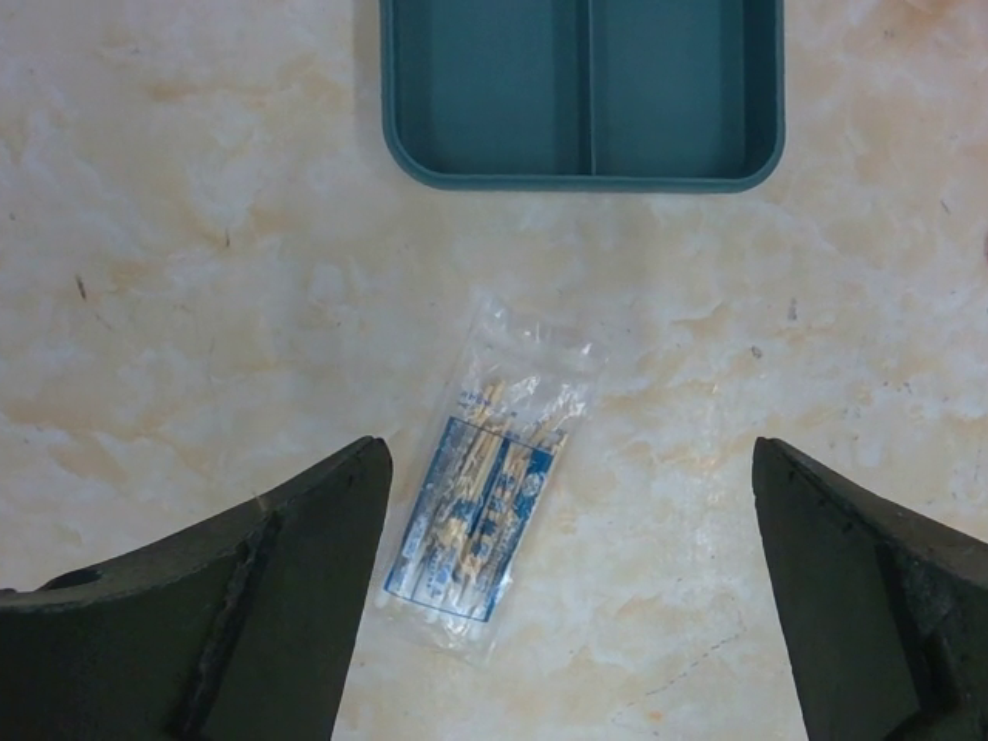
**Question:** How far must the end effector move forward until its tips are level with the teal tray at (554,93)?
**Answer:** 184 millimeters

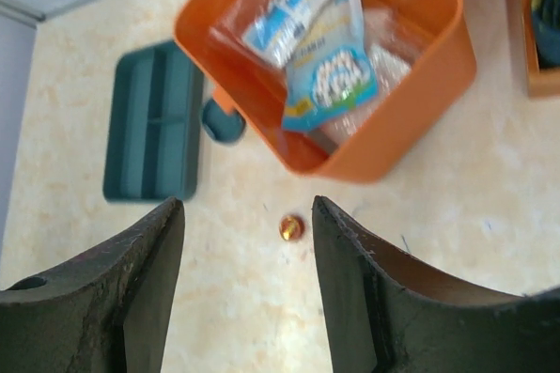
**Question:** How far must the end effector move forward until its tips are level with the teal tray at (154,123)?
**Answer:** 297 millimeters

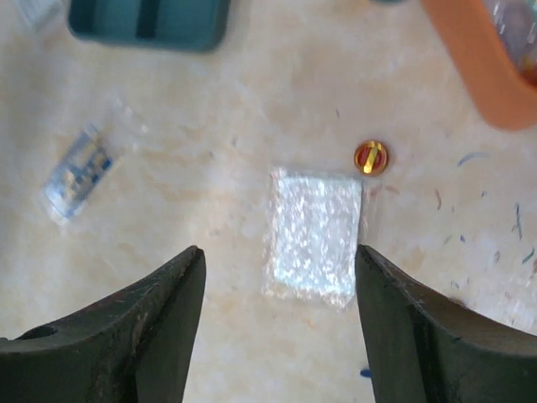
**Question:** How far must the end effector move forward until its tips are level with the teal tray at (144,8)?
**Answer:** 284 millimeters

